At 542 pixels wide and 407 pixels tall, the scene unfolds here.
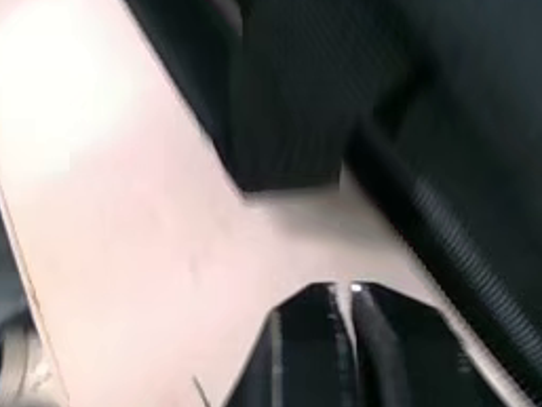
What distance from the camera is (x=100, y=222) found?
21.2cm

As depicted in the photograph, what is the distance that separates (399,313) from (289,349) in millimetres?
13

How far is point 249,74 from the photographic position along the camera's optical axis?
5.83 inches

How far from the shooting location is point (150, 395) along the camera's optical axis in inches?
7.79

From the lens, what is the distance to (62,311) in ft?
0.69

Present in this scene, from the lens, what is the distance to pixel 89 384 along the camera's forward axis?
0.664 feet

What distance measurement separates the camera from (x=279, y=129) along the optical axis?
0.15 meters

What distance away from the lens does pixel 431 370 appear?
7.5 cm

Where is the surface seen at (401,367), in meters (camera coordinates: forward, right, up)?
(0.075, 0.012, -0.015)

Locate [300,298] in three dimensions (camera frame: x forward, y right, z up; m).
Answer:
(0.090, 0.003, -0.010)

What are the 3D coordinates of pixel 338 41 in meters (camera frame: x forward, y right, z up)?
(0.135, 0.011, 0.026)

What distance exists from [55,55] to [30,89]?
0.039 ft

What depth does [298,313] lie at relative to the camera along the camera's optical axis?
8.6cm

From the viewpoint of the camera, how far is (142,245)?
0.21 metres

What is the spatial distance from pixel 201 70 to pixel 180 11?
0.02 metres
